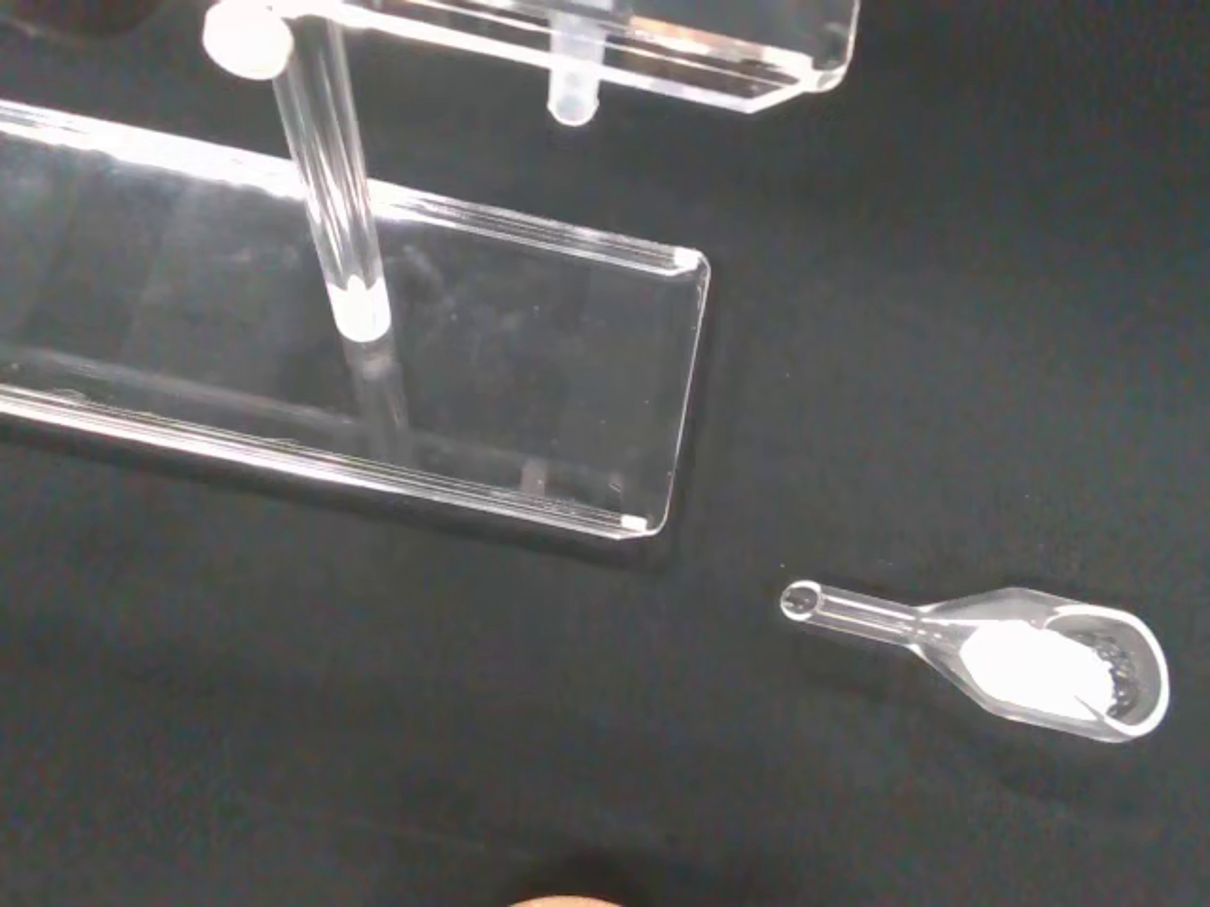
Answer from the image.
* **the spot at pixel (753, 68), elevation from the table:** 7 inches.
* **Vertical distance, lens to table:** 12 inches.
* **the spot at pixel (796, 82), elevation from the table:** 7 inches.
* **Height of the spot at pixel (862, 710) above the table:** 0 inches.
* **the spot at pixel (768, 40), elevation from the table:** 7 inches.
